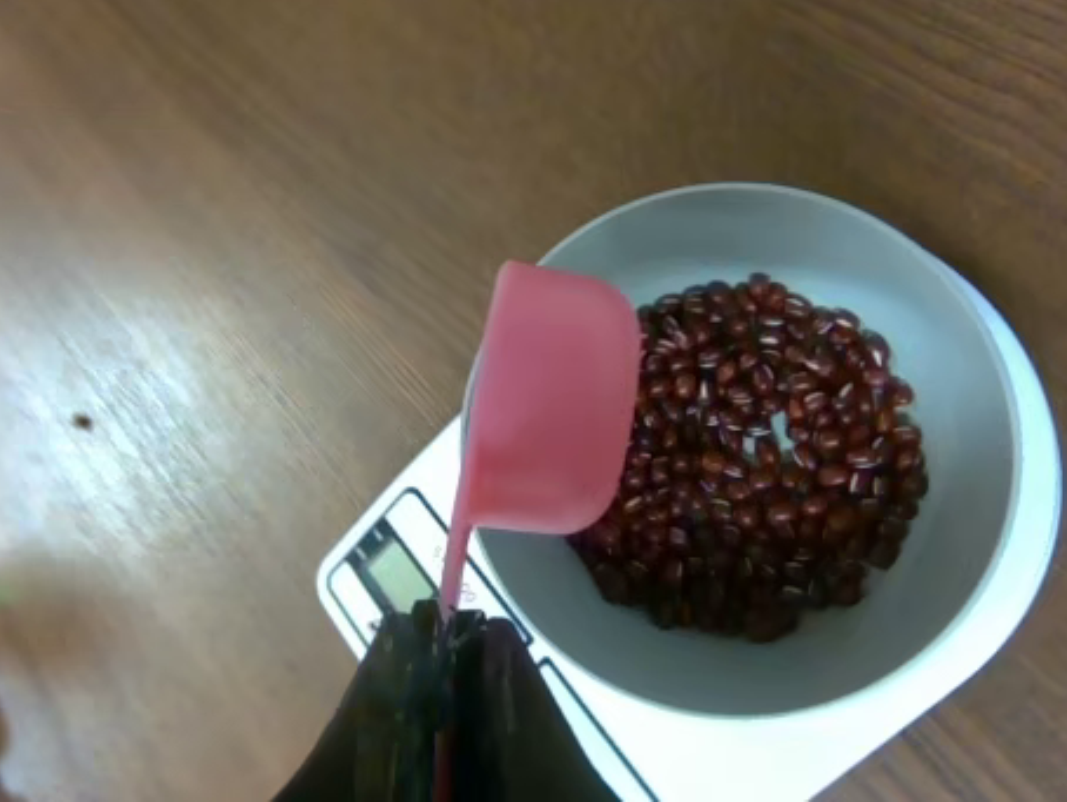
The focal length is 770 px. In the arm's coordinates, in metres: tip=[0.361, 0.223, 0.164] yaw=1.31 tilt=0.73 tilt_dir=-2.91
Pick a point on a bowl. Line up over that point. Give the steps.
Bowl: pixel (701, 234)
Going straight down, the gripper lands at: (636, 591)
Gap right in the picture ≈ 0.024 m
Gap up in the picture ≈ 0.090 m
Picture right, in the arm's axes = (cos(yaw), sin(yaw)) = (cos(1.31), sin(1.31)) = (0.258, 0.966)
Picture up, in the arm's axes = (-sin(yaw), cos(yaw)) = (-0.966, 0.258)
Move = gap right × picture right + gap up × picture up = 0.024 × (0.258, 0.966) + 0.090 × (-0.966, 0.258) = (-0.081, 0.046) m
New position = tip + move = (0.361, 0.223) + (-0.081, 0.046) = (0.280, 0.269) m
Distance to move = √((-0.081)² + 0.046²) = 0.093 m
Lined up already (within 0.02 m)? 0.093 ≥ 0.02, so no
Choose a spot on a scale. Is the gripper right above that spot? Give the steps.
Scale: pixel (670, 756)
Going straight down, the gripper lands at: (636, 591)
Gap right in the picture ≈ 0.003 m
Gap up in the picture ≈ -0.049 m
Picture right, in the arm's axes = (cos(yaw), sin(yaw)) = (cos(1.31), sin(1.31)) = (0.258, 0.966)
Picture up, in the arm's axes = (-sin(yaw), cos(yaw)) = (-0.966, 0.258)
Move = gap right × picture right + gap up × picture up = 0.003 × (0.258, 0.966) + (-0.049) × (-0.966, 0.258) = (0.048, -0.010) m
New position = tip + move = (0.361, 0.223) + (0.048, -0.010) = (0.409, 0.213) m
Distance to move = √(0.048² + (-0.010)²) = 0.049 m
Lined up (within 0.02 m)? 0.049 ≥ 0.02, so no
